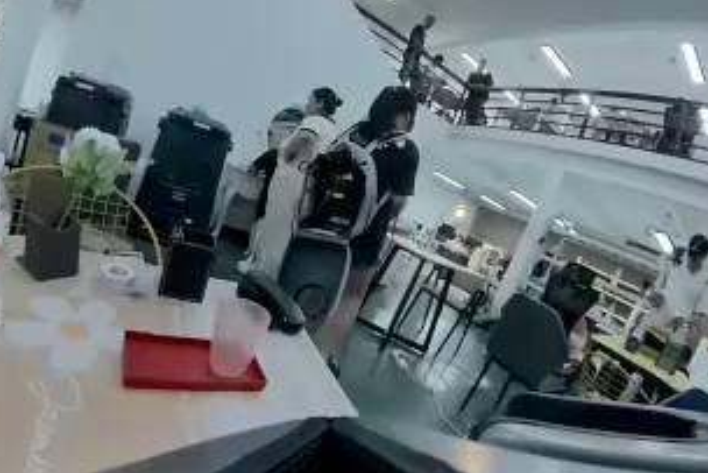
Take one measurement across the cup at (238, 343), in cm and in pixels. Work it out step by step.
True size ≈ 10.6 cm
Edge pixels: (233, 376), (245, 302)
Apparent size = √((245 − 233)² + (376 − 302)²) = 75 px
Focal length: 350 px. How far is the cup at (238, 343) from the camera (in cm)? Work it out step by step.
Depth = focal length × true size / apparent size = 350 × 10.6 / 75 = 49.5 cm
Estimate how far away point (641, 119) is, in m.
3.62
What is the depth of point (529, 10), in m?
4.29
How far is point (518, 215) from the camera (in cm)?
483.0
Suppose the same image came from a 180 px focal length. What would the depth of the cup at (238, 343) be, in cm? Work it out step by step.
Depth = focal length × true size / apparent size = 180 × 10.6 / 75 = 25.4 cm
